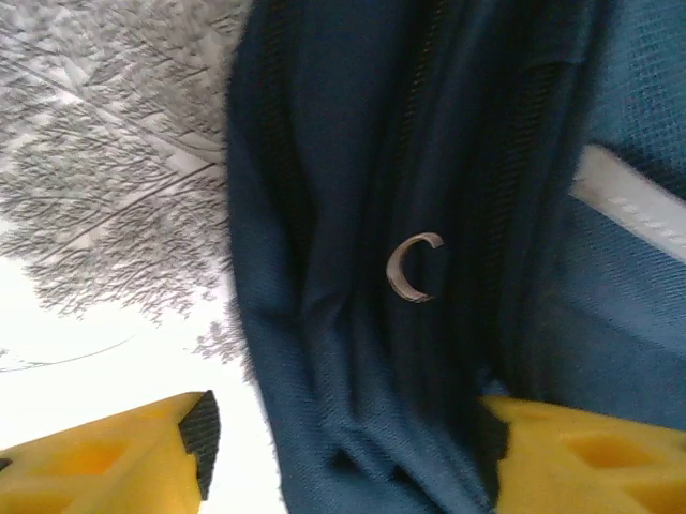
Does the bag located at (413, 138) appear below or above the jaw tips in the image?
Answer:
above
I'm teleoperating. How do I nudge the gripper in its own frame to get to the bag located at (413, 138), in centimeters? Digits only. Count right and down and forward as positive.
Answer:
1.2, -5.6, 1.9
